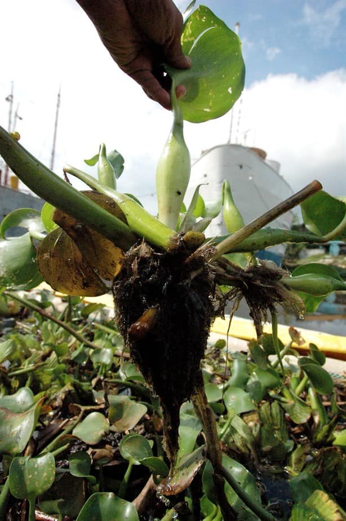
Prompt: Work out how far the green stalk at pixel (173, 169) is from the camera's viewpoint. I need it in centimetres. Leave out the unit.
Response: 44.9

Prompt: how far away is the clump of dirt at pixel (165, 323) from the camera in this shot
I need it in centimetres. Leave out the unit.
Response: 36.1

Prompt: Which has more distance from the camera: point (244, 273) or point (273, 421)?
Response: point (273, 421)

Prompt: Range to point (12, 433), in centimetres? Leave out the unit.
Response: 43.7

